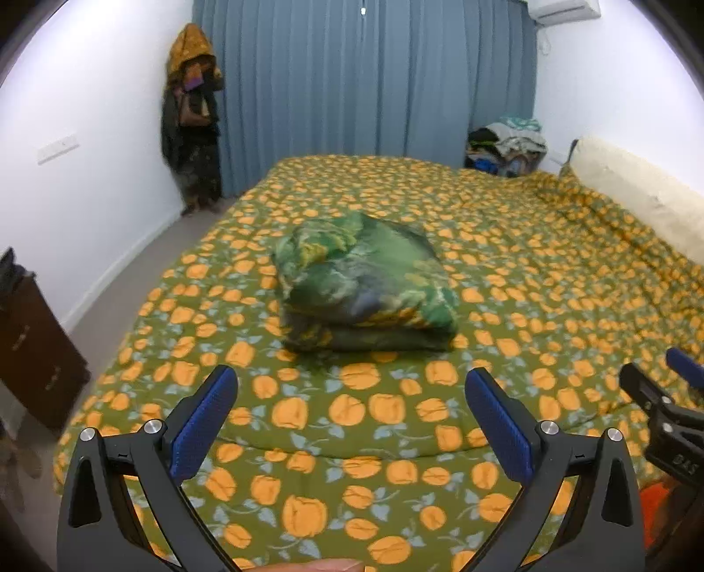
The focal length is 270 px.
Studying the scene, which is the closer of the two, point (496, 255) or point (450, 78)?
point (496, 255)

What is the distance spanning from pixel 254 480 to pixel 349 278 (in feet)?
0.880

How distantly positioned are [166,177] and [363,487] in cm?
254.4

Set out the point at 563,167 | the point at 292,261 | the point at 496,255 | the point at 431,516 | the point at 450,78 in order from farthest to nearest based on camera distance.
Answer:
the point at 450,78 > the point at 563,167 > the point at 496,255 > the point at 292,261 > the point at 431,516

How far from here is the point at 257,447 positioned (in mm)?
266

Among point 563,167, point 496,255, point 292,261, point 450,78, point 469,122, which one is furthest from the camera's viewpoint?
point 469,122

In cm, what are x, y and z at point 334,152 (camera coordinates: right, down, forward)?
(-13.5, -122.8, 215.0)

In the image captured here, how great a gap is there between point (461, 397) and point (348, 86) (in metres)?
2.357

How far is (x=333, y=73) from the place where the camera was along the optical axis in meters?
1.703

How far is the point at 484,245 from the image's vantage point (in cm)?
70.8

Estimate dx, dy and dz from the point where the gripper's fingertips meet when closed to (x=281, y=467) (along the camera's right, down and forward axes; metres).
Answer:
(-0.075, 0.158, 0.118)

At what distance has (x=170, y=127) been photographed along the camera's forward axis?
1.477 meters

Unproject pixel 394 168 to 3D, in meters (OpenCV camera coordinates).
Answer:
(0.241, -0.665, 1.342)

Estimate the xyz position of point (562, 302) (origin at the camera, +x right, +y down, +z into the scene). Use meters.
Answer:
(0.510, 0.023, 0.503)

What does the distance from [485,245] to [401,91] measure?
1.907 metres

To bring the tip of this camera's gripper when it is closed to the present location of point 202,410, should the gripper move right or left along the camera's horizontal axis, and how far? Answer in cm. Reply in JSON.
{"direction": "left", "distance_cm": 5.2}

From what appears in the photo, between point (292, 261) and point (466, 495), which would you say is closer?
point (466, 495)

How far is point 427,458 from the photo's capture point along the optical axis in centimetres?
26.1

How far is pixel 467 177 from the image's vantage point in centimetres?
138.4

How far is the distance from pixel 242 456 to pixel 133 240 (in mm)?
2099

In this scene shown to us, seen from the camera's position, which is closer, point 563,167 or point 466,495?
point 466,495

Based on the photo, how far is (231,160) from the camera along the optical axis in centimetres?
218.6

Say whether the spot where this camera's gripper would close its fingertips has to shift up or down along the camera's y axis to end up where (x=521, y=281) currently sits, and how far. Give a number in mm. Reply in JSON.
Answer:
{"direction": "up", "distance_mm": 61}

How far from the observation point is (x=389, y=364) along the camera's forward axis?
0.370 m

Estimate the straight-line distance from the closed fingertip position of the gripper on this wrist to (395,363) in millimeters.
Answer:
258

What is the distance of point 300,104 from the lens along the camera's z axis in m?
1.883

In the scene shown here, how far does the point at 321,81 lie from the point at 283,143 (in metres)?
0.663
